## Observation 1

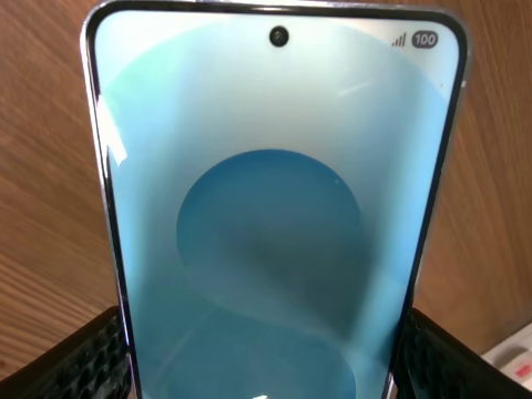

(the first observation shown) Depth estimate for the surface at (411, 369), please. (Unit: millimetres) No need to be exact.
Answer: Approximately 85 millimetres
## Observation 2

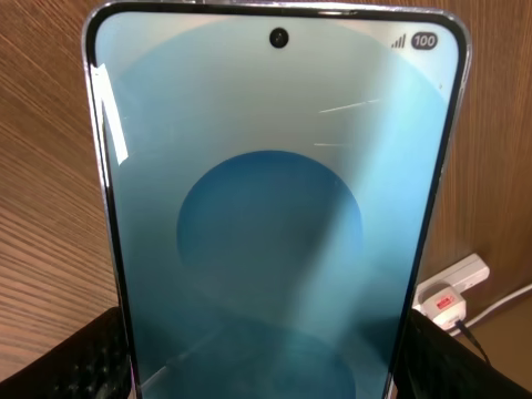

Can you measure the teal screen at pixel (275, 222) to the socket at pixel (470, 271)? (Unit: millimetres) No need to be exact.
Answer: Approximately 493 millimetres
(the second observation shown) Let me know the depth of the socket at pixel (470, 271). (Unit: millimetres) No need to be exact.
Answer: Approximately 478 millimetres
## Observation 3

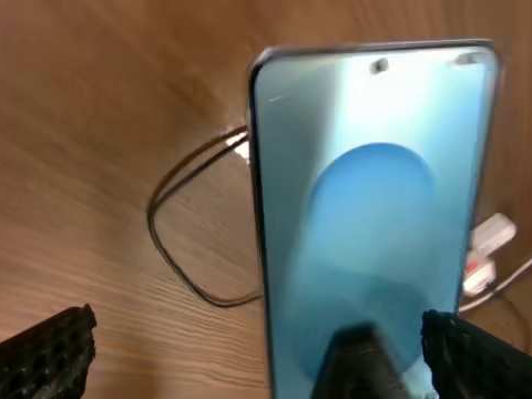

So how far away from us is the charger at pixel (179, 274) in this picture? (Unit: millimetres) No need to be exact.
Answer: Approximately 295 millimetres
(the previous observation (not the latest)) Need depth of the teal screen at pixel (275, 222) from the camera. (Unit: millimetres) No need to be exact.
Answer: Approximately 77 millimetres
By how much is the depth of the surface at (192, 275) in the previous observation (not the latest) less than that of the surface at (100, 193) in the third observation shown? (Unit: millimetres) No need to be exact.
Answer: 135 millimetres
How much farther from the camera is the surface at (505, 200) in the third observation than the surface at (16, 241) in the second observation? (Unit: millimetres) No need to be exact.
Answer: 239 millimetres
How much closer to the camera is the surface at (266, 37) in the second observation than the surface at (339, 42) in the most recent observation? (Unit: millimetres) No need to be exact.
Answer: 150 millimetres
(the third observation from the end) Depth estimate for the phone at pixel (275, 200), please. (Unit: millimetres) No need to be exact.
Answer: Approximately 75 millimetres
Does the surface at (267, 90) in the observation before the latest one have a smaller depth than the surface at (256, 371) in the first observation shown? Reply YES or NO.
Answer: YES
